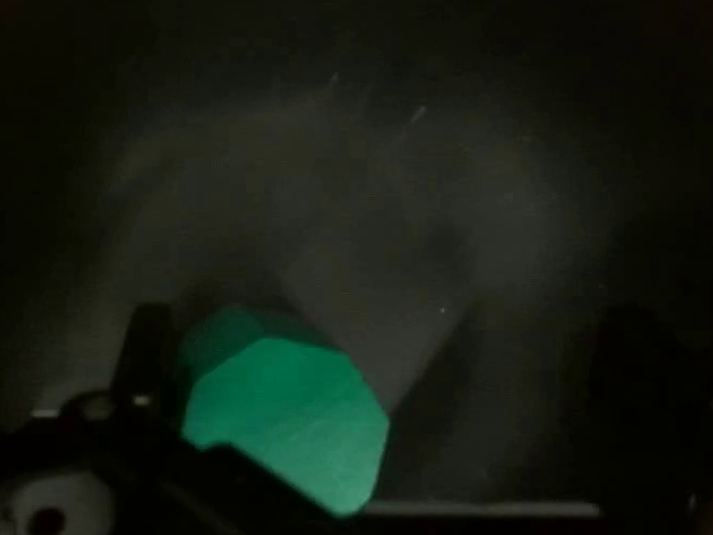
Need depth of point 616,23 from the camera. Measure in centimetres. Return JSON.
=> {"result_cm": 14.2}
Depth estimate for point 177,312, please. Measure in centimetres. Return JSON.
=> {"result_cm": 17.1}
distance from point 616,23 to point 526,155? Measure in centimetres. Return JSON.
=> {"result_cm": 4.1}
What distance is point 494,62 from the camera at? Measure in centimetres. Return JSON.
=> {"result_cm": 16.1}
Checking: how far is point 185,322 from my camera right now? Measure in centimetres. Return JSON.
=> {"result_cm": 17.1}
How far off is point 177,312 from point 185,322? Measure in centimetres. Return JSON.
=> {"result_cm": 0.3}
